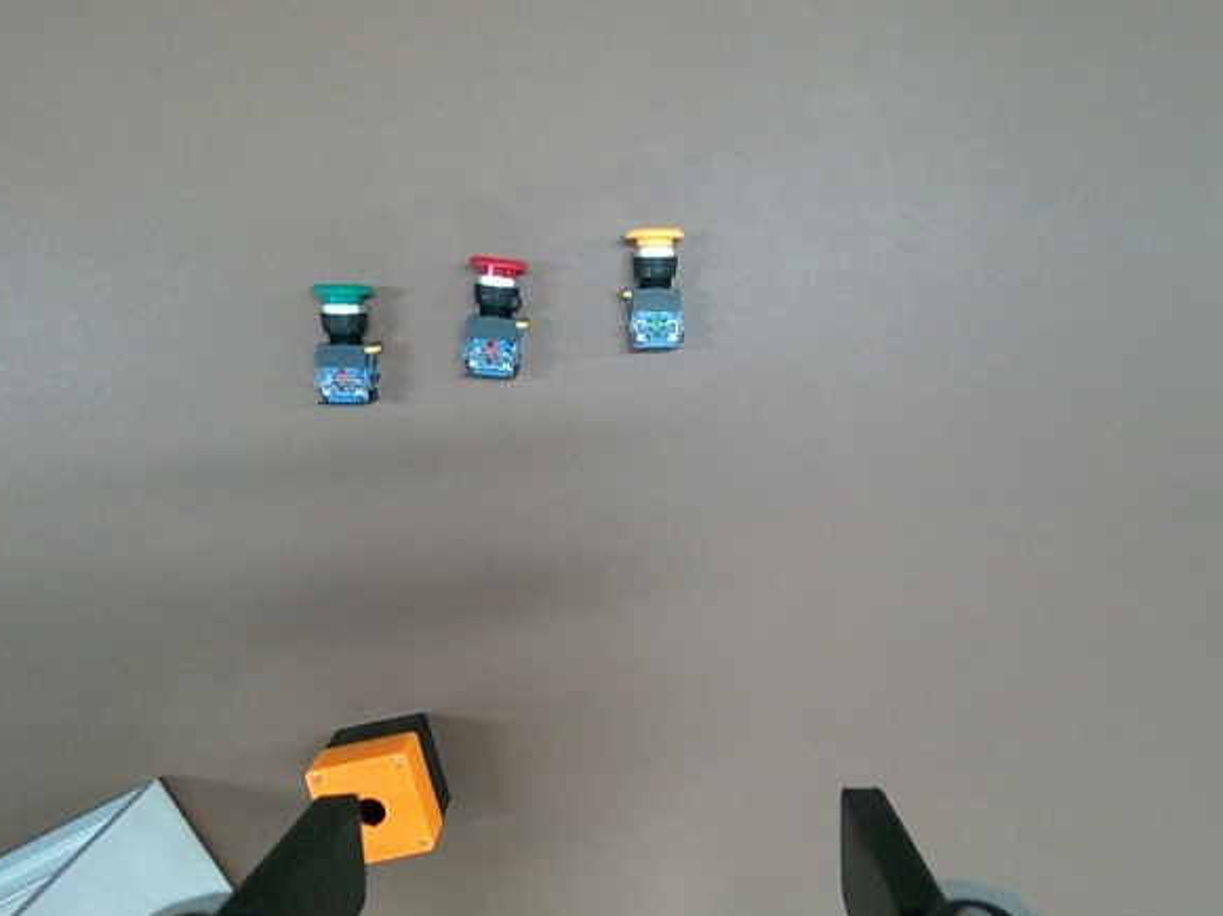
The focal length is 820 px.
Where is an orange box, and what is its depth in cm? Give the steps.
Location: (382, 786)
Edge pixels: (361, 724), (395, 859)
Apparent span = sqrt((395 - 361)^2 + (859 - 724)^2) = 139 px
Physical span ≈ 10.2 cm
Distance = focal length * physical span / apparent span = 820 * 10.2 / 139 = 60.2 cm
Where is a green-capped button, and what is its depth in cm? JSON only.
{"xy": [342, 344], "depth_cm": 53.6}
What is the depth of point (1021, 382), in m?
0.586
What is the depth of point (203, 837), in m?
0.633
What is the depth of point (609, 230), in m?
0.551
